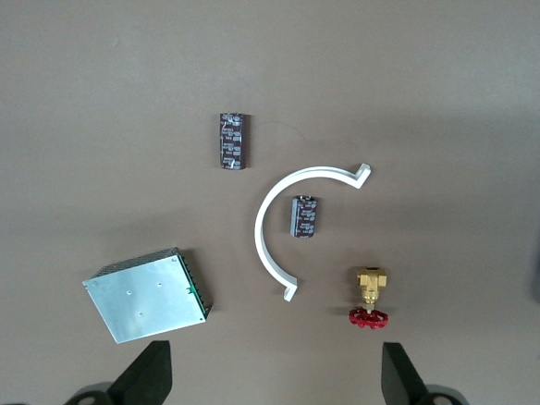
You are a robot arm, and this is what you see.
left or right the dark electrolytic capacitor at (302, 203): Right
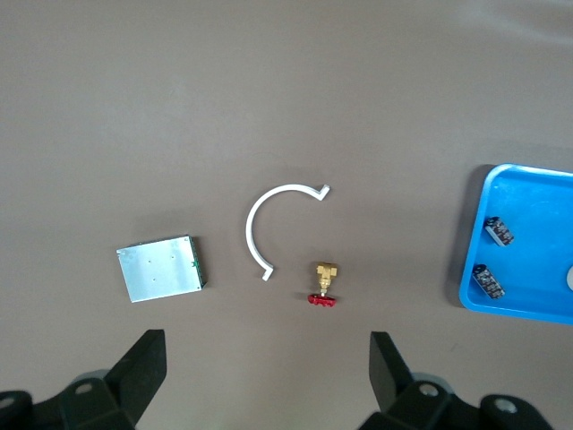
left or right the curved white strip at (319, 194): Right
